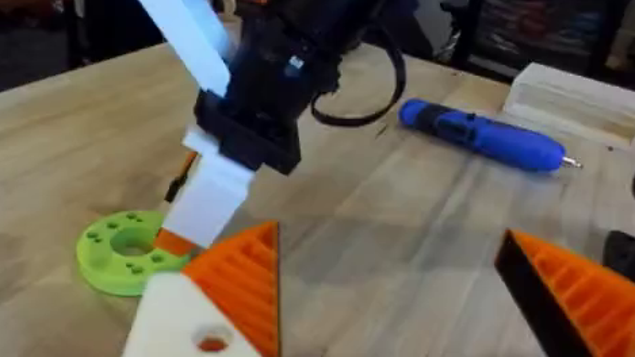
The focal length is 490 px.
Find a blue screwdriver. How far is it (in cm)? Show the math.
Pixel: (481, 127)
Edges: (400, 112), (563, 161)
Span in pixels = sqrt((563 - 400)^2 + (161 - 112)^2) = 170 px
Real span: about 20.4 cm
Distance from the camera = focal length * real span / span in pixels = 490 * 20.4 / 170 = 58.8 cm
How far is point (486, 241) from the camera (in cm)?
48.7
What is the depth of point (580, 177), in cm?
62.0
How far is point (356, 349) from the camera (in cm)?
35.9
